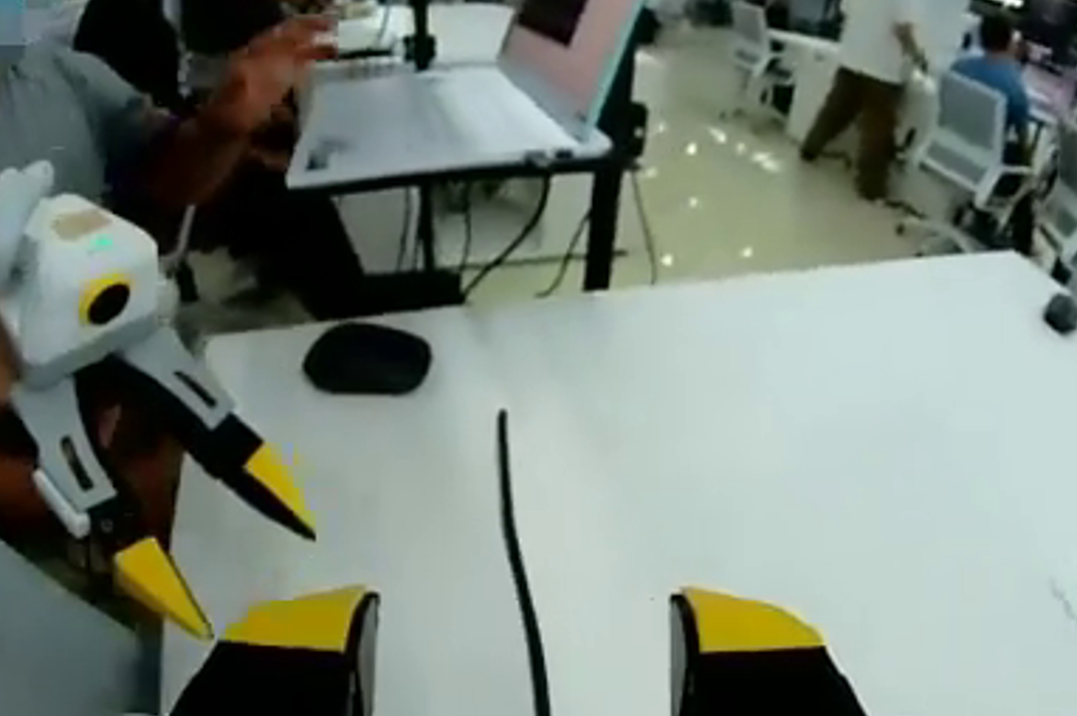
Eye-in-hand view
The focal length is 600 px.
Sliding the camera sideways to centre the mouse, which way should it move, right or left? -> left
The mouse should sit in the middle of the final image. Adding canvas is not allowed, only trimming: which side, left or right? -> right
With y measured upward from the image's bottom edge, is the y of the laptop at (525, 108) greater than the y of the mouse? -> yes
